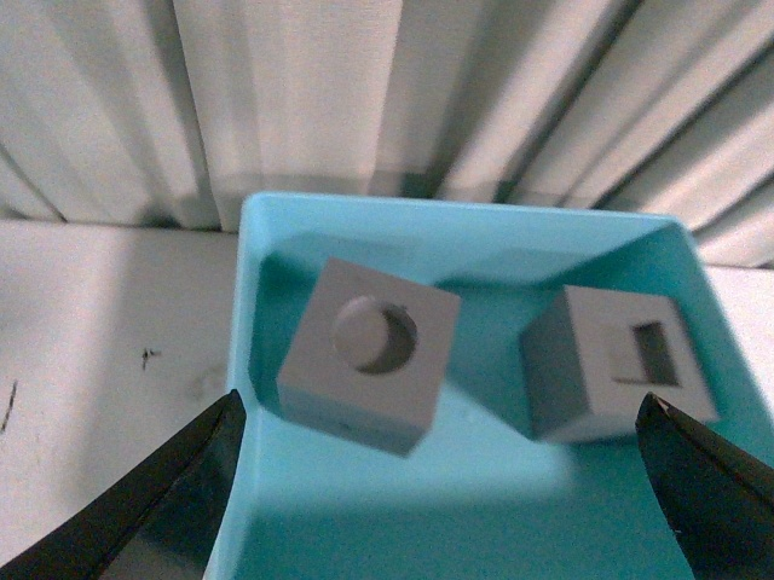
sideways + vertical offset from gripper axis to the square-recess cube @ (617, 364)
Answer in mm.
right by 144, down by 128
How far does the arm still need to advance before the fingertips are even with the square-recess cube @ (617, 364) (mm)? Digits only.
175
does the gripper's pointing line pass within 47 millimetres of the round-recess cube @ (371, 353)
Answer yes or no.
No.
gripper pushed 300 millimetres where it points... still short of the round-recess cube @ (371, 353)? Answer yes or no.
No.
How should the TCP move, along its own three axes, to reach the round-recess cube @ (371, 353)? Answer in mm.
left by 17, down by 104, forward by 155
